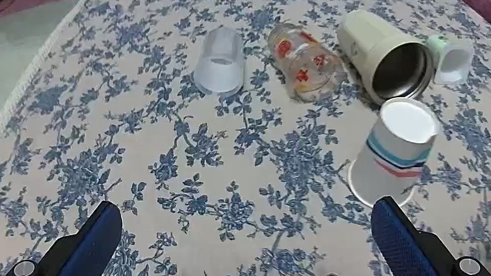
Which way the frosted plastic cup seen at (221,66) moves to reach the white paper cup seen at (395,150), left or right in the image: right.
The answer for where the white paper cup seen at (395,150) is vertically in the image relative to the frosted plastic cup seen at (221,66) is down.
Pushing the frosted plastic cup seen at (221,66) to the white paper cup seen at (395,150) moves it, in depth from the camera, closer
